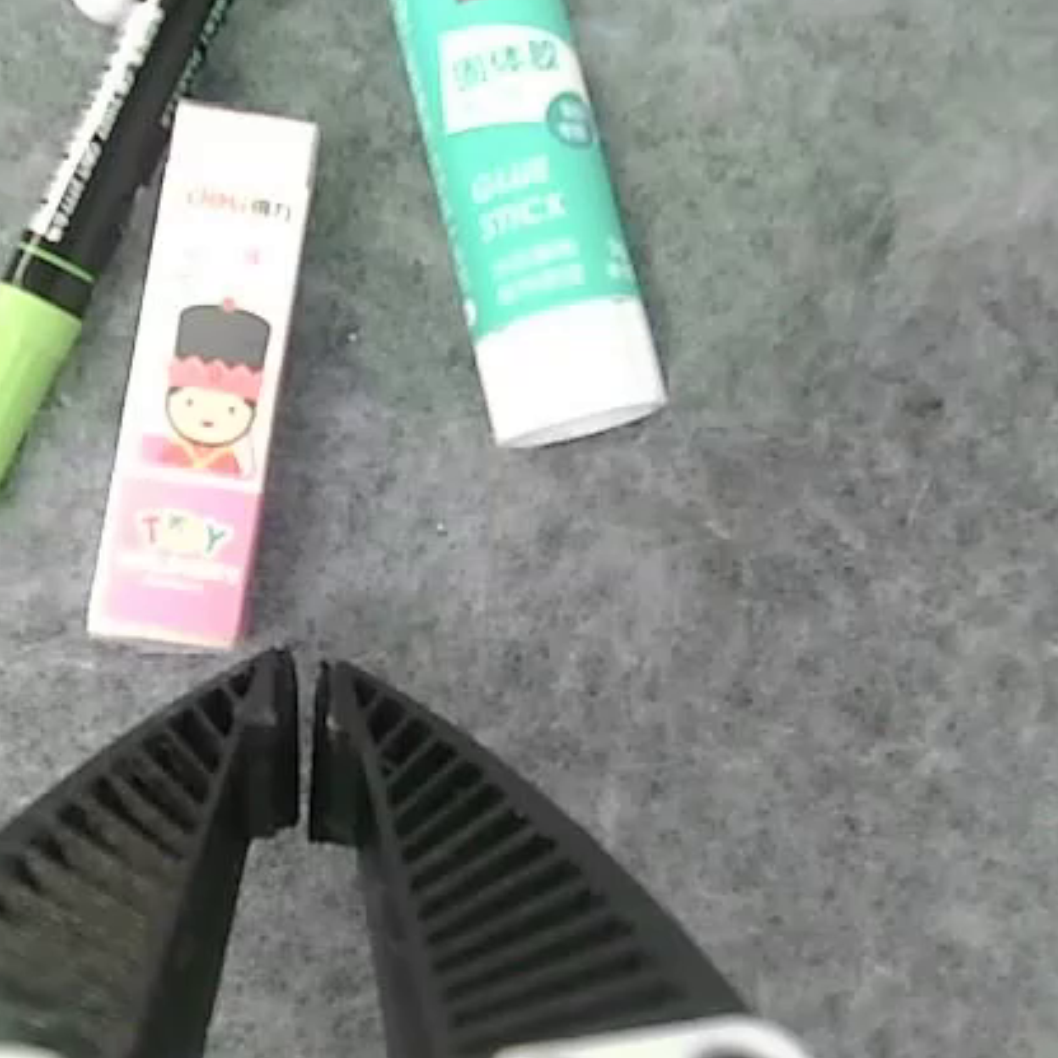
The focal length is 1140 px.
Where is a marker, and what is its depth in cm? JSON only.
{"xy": [90, 204], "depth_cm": 12.8}
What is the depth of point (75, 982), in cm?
8.3
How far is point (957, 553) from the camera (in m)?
0.14
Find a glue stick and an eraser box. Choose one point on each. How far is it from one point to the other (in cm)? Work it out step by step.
Glue stick: pixel (517, 153), depth ≈ 12.5 cm
Eraser box: pixel (207, 385), depth ≈ 12.1 cm
Difference in the image plane ≈ 4.2 cm
Depth difference = 12.5 - 12.1 = 0.4 cm
Distance = √(difference in the image plane² + depth difference²) = √(4.2² + 0.4²) = 4.2 cm
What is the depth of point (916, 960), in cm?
13.7
